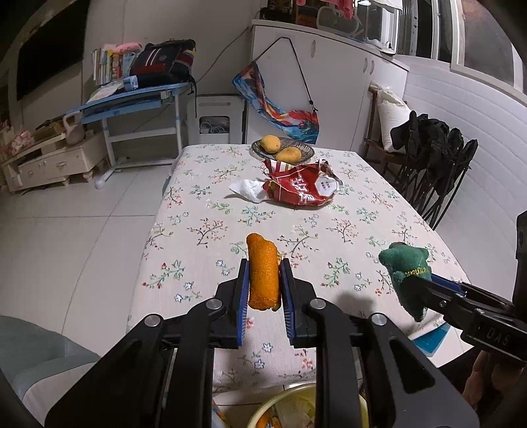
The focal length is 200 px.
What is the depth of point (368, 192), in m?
0.384
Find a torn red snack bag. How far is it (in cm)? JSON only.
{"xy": [313, 184], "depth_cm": 32.4}
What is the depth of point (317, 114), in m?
1.196
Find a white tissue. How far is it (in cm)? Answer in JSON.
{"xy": [249, 189], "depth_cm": 31.8}
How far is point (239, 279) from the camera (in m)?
0.098
